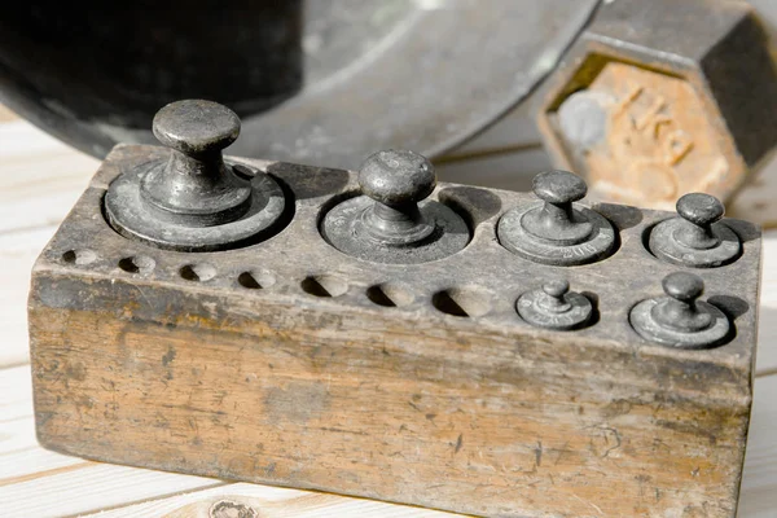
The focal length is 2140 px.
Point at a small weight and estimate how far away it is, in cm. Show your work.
Location: (193, 187)
Opposite edges: (108, 189), (279, 187)
Apparent span = √((279 - 108)² + (189 - 187)²) = 171 px
Physical span ≈ 4.3 cm
Depth = focal length × physical span / apparent span = 2140 × 4.3 / 171 = 53.8 cm
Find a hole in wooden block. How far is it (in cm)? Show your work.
Location: (461, 302)
Opposite edges: (431, 299), (490, 303)
Apparent span = √((490 - 431)² + (303 - 299)²) = 59 px
Physical span ≈ 1.4 cm
Depth = focal length × physical span / apparent span = 2140 × 1.4 / 59 = 50.8 cm
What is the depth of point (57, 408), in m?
0.54
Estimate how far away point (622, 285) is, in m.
0.52
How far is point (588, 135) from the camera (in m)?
0.65
